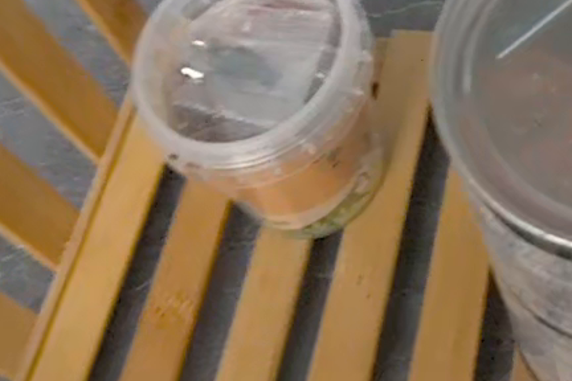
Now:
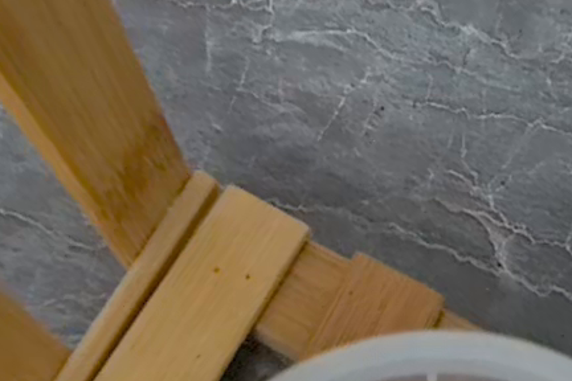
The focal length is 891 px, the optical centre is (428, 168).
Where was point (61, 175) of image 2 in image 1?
[91, 10]
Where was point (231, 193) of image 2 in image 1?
hidden
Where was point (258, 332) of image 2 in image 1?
hidden
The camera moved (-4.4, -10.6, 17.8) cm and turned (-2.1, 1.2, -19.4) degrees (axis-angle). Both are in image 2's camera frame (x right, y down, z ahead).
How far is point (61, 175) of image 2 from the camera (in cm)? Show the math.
Match in image 1: (91, 10)
Lens distortion: small, but non-square pixels can throw off triangulation
Depth by eye ≈ 14.4 cm
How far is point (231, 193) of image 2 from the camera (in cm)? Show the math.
Match in image 1: hidden, so can't triangulate
Depth by eye ≈ 17.8 cm
